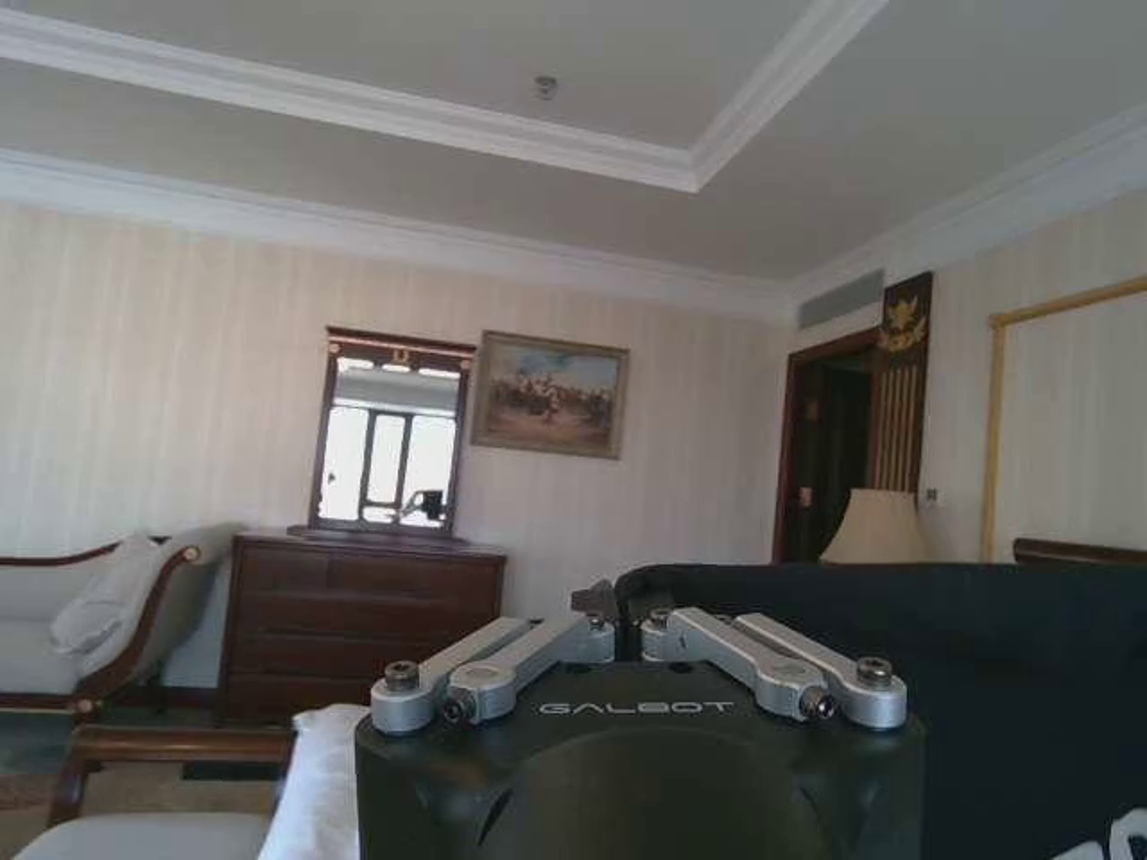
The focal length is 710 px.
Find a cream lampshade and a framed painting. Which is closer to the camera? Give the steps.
Cream lampshade: pixel (879, 527), depth ≈ 263.8 cm
Framed painting: pixel (551, 396), depth ≈ 377.8 cm
Comparison: 263.8 < 377.8
Answer: cream lampshade
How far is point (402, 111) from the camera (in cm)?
266.0
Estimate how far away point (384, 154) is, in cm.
287.9
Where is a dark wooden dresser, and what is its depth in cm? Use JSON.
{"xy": [361, 619], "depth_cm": 306.8}
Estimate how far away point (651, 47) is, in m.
2.233
